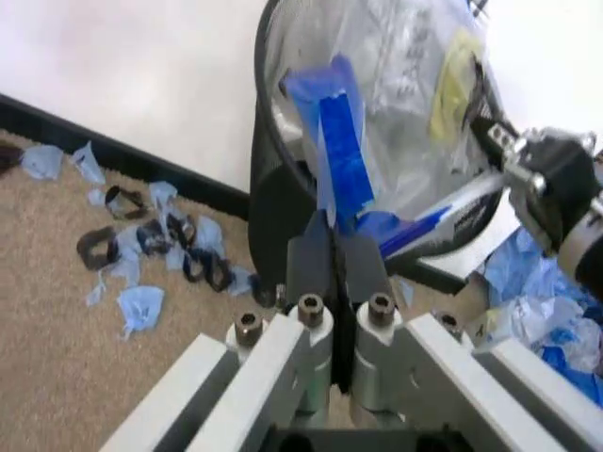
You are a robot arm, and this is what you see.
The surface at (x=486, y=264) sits 91.2 centimeters from the camera.
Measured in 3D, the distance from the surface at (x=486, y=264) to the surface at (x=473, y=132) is 75.0 centimeters.
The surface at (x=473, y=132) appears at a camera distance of 29.0 centimeters.
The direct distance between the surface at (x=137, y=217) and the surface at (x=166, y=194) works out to 5.9 centimeters.
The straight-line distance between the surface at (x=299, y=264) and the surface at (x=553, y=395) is 7.0 centimeters.
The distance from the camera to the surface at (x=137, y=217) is 51.8 centimeters.
